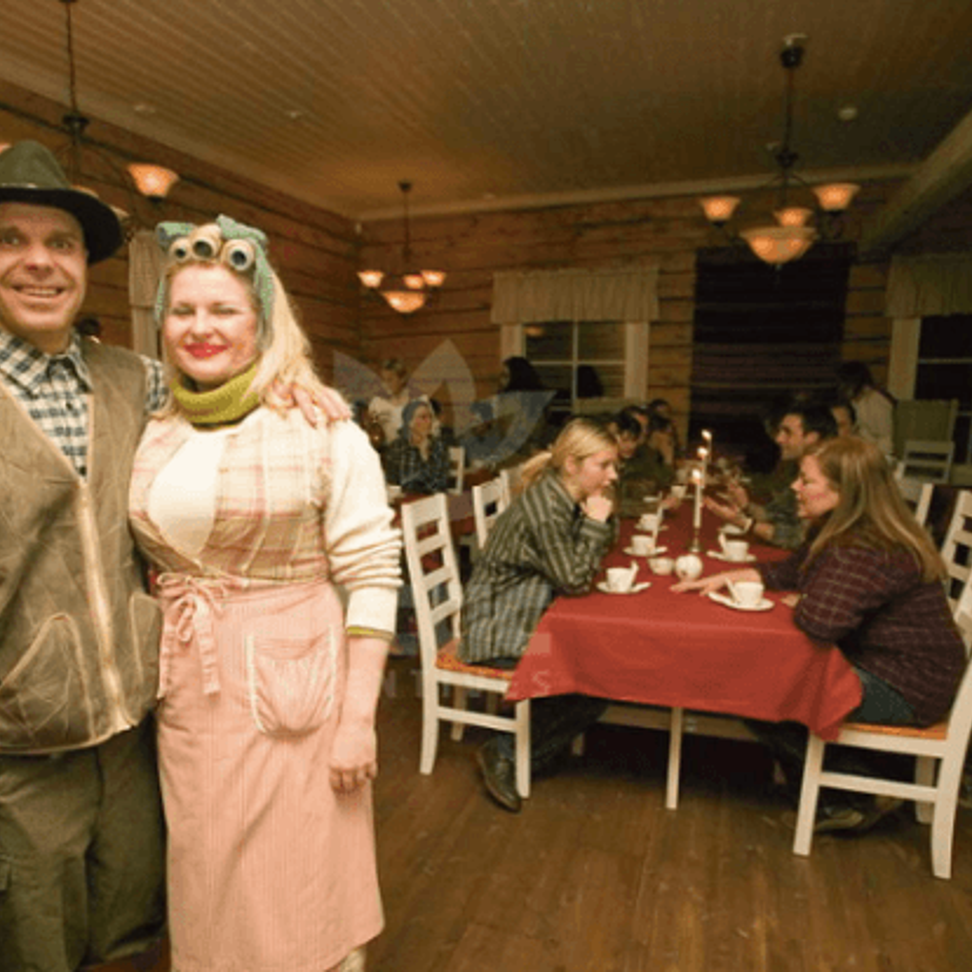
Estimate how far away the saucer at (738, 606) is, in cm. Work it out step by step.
Endpoints: (708, 597), (774, 604)
True size: about 19.5 cm
Size in the image = sqrt((774 - 708)^2 + (604 - 597)^2) = 66 px
Focal length: about 750 px
Distance = focal length * true size / size in the image = 750 * 19.5 / 66 = 221.6 cm
